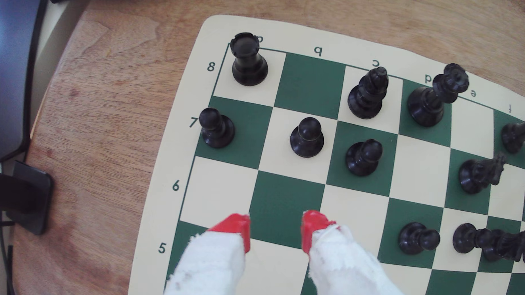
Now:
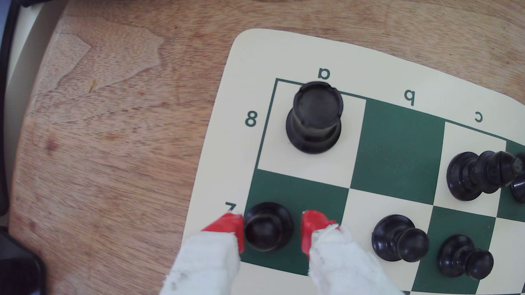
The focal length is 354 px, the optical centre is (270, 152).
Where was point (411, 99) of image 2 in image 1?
[319, 52]
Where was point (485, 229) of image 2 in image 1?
[388, 142]
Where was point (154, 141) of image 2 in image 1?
[148, 83]
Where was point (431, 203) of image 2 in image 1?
[336, 118]
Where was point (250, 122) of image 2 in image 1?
[210, 68]
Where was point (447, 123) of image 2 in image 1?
[347, 66]
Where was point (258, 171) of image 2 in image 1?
[214, 97]
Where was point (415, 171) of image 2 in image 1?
[322, 96]
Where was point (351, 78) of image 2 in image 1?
[277, 41]
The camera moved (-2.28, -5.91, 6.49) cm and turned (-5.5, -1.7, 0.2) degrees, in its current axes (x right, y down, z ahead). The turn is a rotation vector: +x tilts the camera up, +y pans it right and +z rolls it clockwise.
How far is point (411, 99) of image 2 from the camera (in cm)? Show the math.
In image 1: (319, 52)
Lens distortion: too large to triangulate
Depth ~ 13.5 cm
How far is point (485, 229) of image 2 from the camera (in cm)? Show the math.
In image 1: (388, 142)
Lens distortion: too large to triangulate
Depth ~ 12.5 cm
